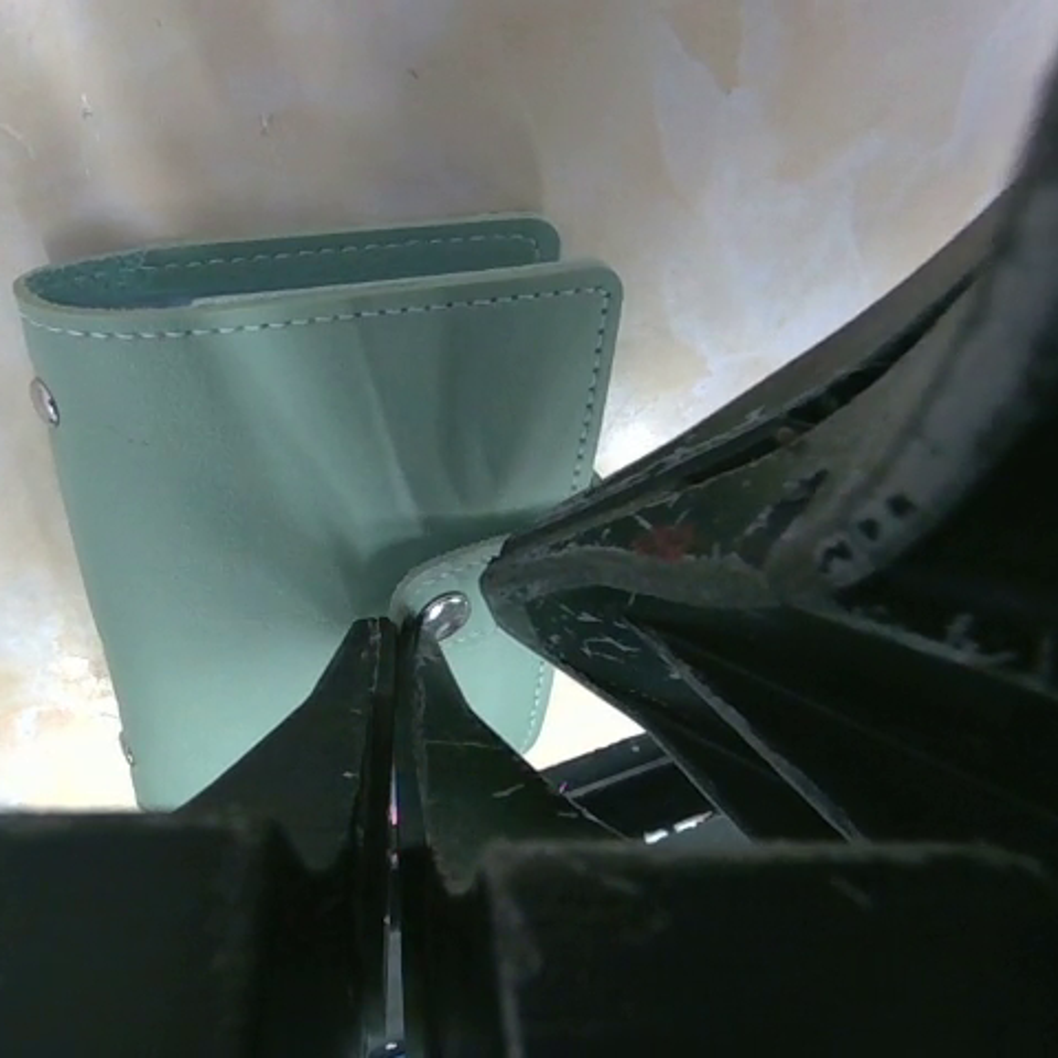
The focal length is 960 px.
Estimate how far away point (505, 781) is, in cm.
8.6
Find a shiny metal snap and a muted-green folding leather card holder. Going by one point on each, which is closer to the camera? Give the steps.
Shiny metal snap: at (448, 611), depth: about 14.6 cm
Muted-green folding leather card holder: at (325, 391), depth: about 12.4 cm
Compare the depths: 12.4 < 14.6
Answer: muted-green folding leather card holder
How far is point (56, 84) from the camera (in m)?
0.11
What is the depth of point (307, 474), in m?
0.13
